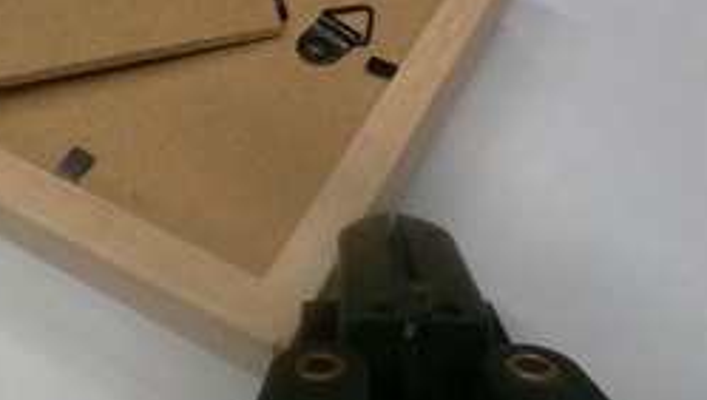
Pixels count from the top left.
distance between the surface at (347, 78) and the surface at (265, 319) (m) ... 0.059
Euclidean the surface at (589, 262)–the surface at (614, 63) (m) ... 0.063
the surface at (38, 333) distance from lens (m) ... 0.120
